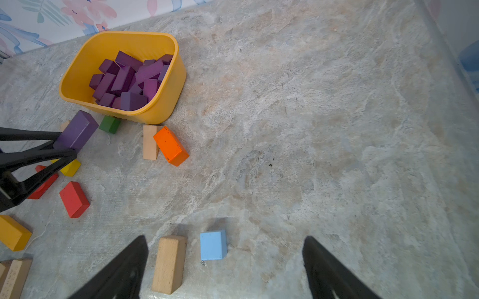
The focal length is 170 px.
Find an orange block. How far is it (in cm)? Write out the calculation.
Pixel: (172, 148)
Opposite edges: (159, 130), (181, 162)
Span in the image = √((181 − 159)² + (162 − 130)²) = 39 px
Physical span ≈ 6.8 cm
Distance = focal length × physical span / span in the image = 170 × 6.8 / 39 = 29.6 cm
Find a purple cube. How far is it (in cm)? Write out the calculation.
Pixel: (77, 133)
Opposite edges: (66, 127), (86, 142)
Span in the image = √((86 − 66)² + (142 − 127)²) = 25 px
Physical span ≈ 3.6 cm
Distance = focal length × physical span / span in the image = 170 × 3.6 / 25 = 24.5 cm
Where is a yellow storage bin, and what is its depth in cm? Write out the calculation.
Pixel: (143, 45)
Opposite edges: (73, 60), (183, 84)
Span in the image = √((183 − 73)² + (84 − 60)²) = 113 px
Physical span ≈ 25.3 cm
Distance = focal length × physical span / span in the image = 170 × 25.3 / 113 = 38.1 cm
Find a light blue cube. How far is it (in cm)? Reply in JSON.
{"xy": [213, 249], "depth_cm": 23.8}
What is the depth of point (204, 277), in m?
0.256
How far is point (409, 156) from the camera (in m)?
0.251
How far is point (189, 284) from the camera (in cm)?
25.7
